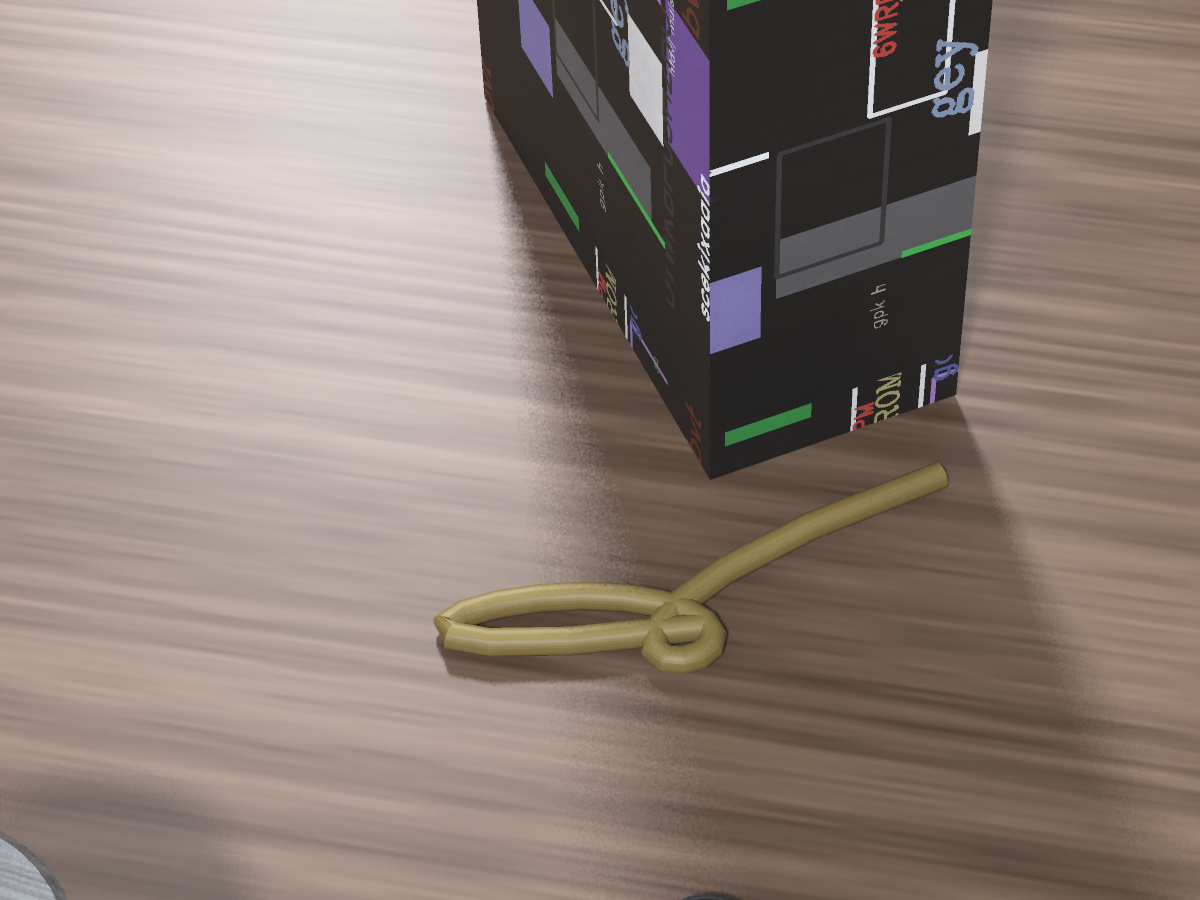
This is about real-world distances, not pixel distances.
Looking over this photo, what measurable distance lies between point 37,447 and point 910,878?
9.13 inches

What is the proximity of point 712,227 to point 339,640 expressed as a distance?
126 mm

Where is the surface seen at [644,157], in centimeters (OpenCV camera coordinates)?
(1.0, -6.4, 65.5)

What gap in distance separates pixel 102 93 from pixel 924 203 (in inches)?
9.61

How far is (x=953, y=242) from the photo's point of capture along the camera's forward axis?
663 mm

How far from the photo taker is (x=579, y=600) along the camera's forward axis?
662mm

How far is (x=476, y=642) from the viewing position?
65.5 centimetres

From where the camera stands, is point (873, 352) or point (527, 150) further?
point (527, 150)

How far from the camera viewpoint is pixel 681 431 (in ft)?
2.29

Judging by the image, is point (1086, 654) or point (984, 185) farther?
point (984, 185)

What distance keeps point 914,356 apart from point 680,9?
0.12 m

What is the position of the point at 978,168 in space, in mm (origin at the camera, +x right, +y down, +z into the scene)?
(96, -71, 754)

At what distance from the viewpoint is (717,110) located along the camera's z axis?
60.2 centimetres

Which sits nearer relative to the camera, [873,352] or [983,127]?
[873,352]

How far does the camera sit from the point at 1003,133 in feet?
2.50

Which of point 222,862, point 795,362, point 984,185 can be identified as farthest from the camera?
point 984,185

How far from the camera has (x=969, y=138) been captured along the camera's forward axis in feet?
2.10

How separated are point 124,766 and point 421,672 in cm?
6.7

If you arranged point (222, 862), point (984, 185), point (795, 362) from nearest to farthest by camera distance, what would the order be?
point (222, 862), point (795, 362), point (984, 185)

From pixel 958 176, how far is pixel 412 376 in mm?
146

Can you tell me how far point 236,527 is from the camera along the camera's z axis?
68.5 cm

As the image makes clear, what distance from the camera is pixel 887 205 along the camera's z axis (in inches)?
25.37

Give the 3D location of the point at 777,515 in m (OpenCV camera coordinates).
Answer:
(0.041, 0.015, 0.683)
